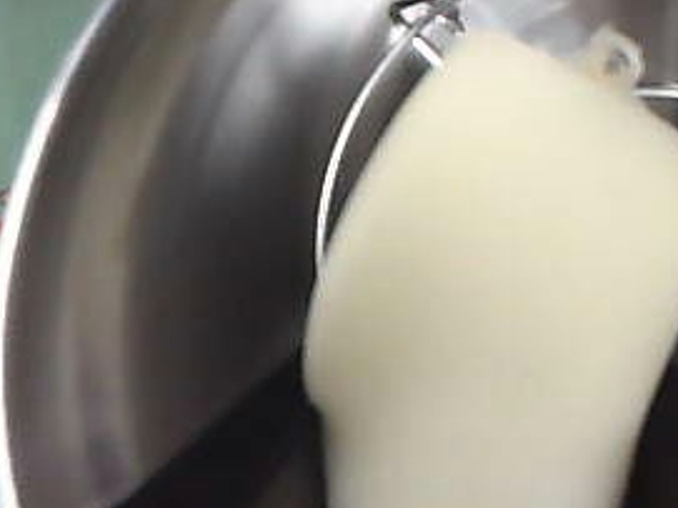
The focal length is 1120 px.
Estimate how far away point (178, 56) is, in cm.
15.0
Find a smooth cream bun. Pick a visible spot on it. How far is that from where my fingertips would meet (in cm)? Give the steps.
Where the fingertips would meet: pixel (479, 364), depth ≈ 12.3 cm
Smooth cream bun: pixel (501, 364), depth ≈ 10.1 cm
Ahead = object depth - fingertip depth = 10.1 - 12.3 = -2.2 cm
Right of the fingertips ≈ 0.2 cm
Down from the fingertips ≈ -0.5 cm
Total distance = √(ahead² + right² + down²) = √((-2.2)² + 0.2² + (-0.5)²) = 2.3 cm
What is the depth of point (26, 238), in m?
0.132
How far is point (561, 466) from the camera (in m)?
0.101
